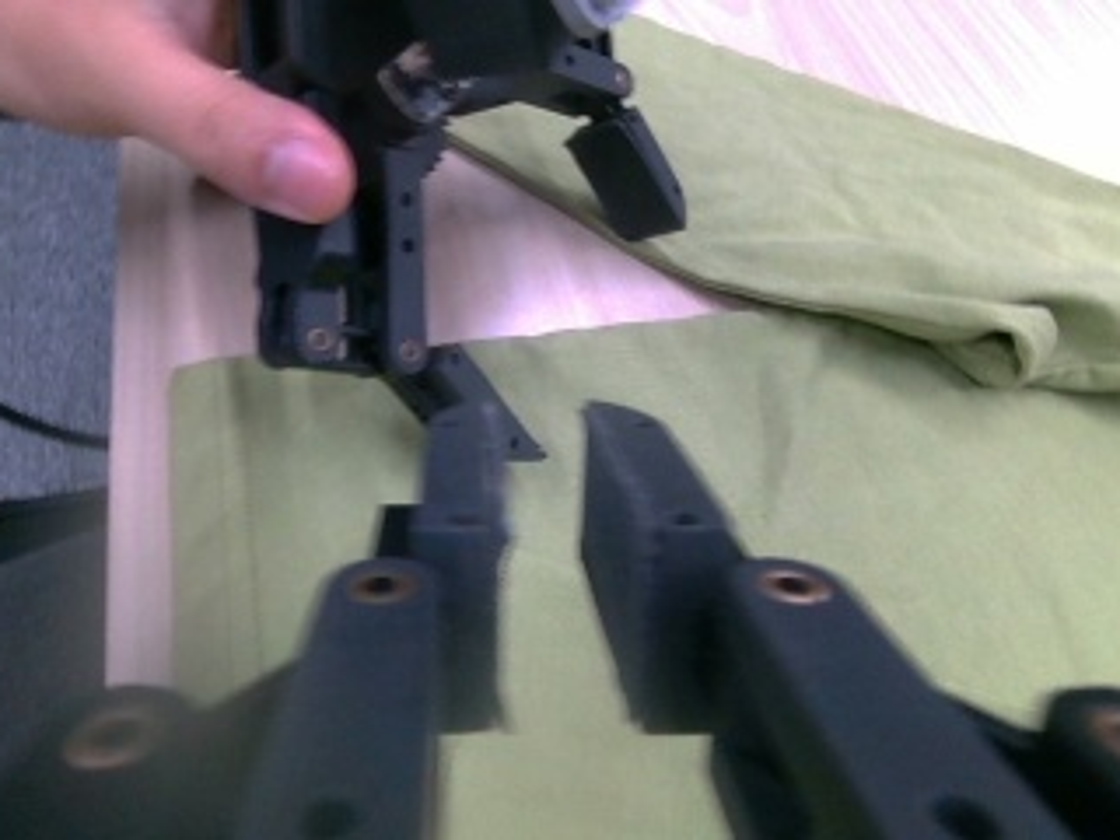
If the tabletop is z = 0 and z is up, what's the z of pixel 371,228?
approx. 2.3in
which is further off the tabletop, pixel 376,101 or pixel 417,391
pixel 376,101
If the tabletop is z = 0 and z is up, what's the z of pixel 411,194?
approx. 2.5in
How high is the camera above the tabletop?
approx. 7.3in
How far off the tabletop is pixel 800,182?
approx. 0.0in
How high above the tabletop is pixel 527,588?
approx. 0.0in
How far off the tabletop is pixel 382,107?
approx. 3.0in
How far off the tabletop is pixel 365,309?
approx. 1.9in
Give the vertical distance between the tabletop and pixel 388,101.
approx. 3.1in
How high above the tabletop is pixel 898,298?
approx. 0.8in
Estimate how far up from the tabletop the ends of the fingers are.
approx. 3.4in
